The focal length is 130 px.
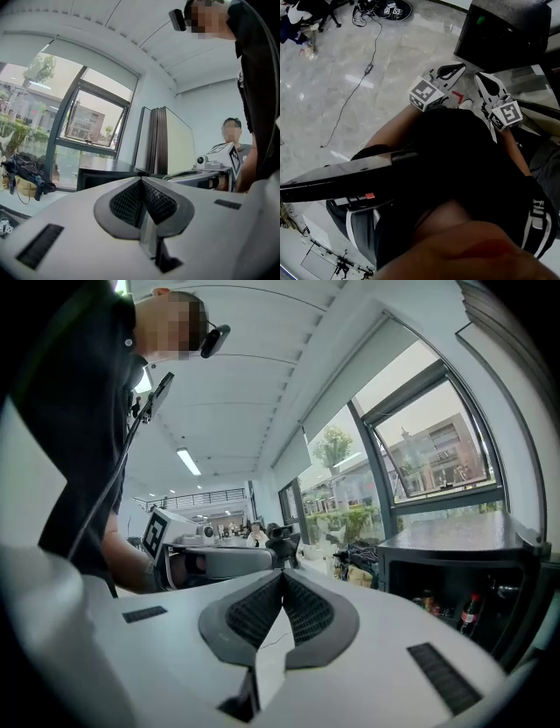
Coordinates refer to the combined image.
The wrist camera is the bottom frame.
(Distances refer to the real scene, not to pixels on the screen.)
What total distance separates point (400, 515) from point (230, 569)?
1.29 metres

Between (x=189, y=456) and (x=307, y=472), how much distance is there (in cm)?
209.2

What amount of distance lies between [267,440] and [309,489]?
137.5cm

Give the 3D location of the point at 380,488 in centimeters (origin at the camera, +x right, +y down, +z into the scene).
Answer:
(81.6, -12.4, 94.2)

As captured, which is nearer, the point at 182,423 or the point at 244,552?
the point at 244,552

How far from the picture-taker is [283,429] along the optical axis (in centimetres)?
201.2

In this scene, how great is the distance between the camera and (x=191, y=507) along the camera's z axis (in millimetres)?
3820

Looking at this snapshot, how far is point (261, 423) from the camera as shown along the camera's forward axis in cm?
216.1

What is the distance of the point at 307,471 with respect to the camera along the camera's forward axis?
209.9 cm

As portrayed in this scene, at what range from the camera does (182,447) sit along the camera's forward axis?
210.8 cm

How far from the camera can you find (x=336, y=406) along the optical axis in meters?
1.17

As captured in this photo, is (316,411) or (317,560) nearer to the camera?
(316,411)

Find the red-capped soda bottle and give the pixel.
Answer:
(471, 613)

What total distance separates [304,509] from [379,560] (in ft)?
6.91

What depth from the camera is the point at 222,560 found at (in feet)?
0.43

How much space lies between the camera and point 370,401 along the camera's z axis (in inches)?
35.48

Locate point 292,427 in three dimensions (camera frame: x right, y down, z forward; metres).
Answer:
(0.183, -1.252, 1.988)

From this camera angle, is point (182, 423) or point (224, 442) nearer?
point (182, 423)
